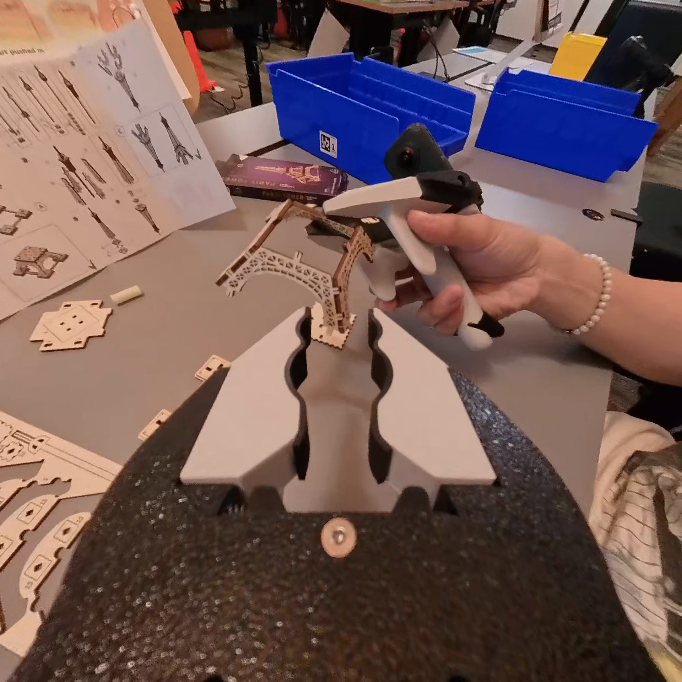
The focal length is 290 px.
true distance the grey table at [166, 332] to the small pale cylinder at [126, 295]	6.2cm
deeper object, pixel [566, 188] vs the wooden arch assembly at [295, 265]	pixel [566, 188]
estimated depth of the purple box at [287, 180]	42.1cm
sensor-to-small pale cylinder at [126, 295] distance	28.5cm
